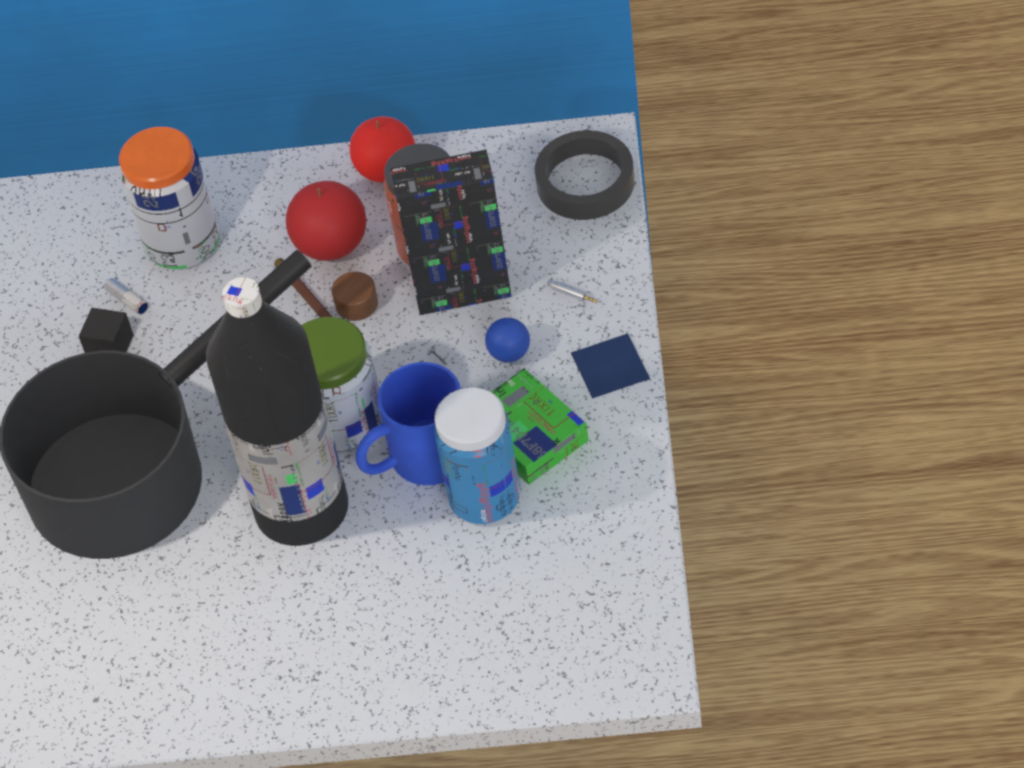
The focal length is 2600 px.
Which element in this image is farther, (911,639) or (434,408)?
(911,639)

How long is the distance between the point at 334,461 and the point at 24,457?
1.012 feet

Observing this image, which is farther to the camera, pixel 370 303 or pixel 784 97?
pixel 784 97

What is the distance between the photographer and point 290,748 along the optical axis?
2231mm

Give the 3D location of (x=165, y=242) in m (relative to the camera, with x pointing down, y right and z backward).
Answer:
(-0.138, -0.338, -2.534)

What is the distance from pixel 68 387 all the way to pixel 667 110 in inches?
59.33

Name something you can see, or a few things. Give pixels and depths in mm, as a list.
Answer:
- box [452, 231]: 2420 mm
- plug [569, 291]: 2497 mm

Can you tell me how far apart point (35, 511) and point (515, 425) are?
441 mm

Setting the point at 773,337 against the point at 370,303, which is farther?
the point at 773,337

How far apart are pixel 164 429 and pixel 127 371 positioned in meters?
0.07

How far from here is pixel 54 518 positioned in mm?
2327

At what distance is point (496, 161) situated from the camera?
2.62 metres

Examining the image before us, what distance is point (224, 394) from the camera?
219.4cm

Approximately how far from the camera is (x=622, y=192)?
2.55 meters

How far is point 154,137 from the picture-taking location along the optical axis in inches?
98.42

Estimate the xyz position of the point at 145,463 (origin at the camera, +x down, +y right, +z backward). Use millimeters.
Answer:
(74, -342, -2426)

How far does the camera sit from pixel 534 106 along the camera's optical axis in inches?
119.84

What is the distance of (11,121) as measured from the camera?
3.02 m
